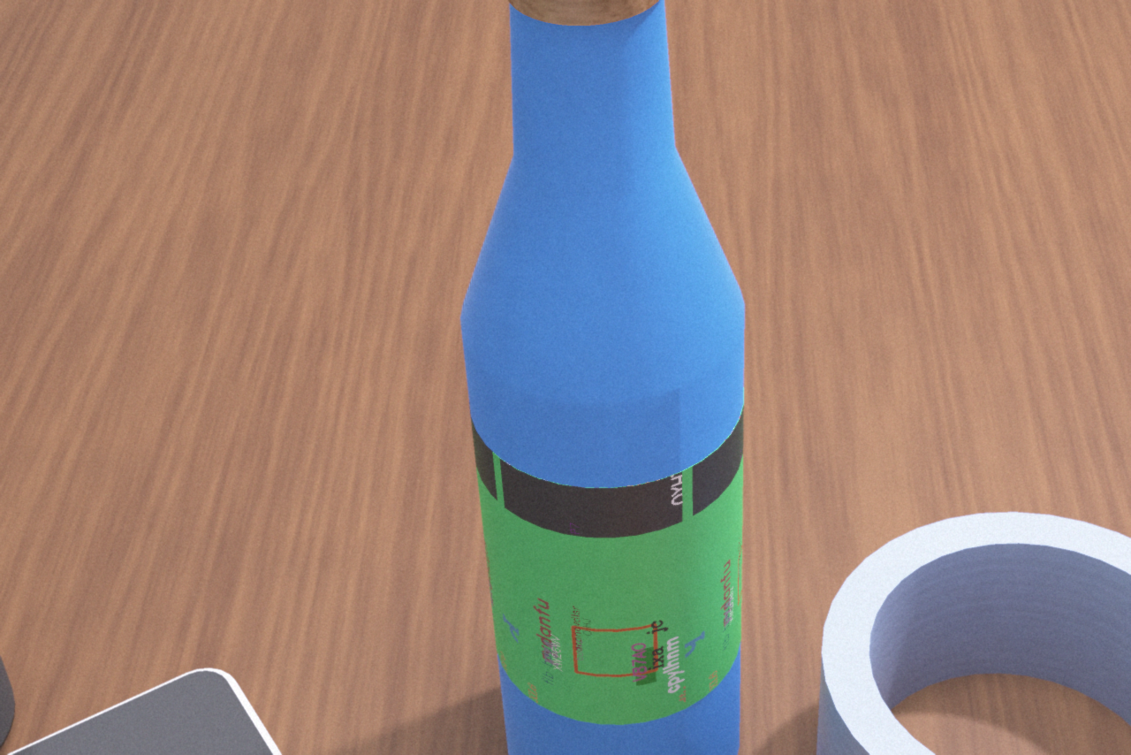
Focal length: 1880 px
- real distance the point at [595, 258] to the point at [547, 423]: 0.04 m
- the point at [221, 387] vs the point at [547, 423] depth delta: 0.22 m
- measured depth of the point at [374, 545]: 0.54 m
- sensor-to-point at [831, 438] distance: 0.57 m
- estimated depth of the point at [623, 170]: 0.36 m
